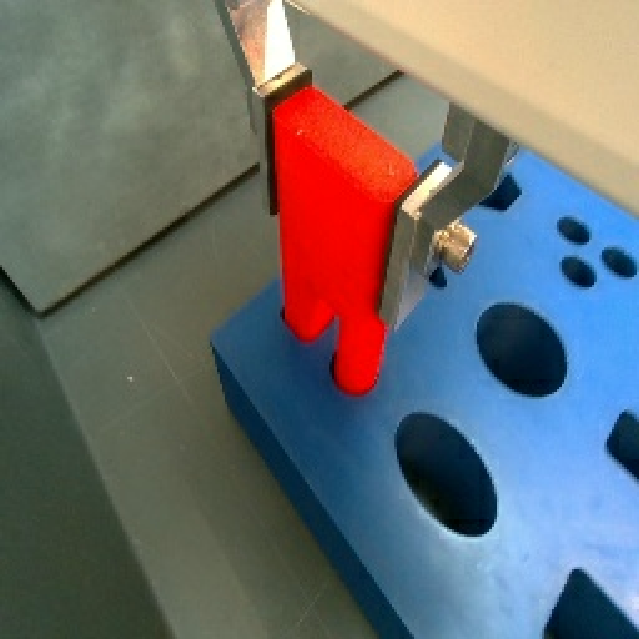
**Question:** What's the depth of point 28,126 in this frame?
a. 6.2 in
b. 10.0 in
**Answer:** b. 10.0 in

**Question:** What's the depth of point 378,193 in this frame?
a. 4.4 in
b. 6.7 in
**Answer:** a. 4.4 in

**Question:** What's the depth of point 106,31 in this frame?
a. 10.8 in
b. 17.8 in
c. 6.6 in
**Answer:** a. 10.8 in

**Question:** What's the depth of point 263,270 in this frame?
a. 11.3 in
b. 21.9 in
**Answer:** a. 11.3 in

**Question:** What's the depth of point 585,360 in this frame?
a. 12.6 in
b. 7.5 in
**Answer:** b. 7.5 in

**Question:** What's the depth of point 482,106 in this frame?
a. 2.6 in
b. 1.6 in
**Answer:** a. 2.6 in

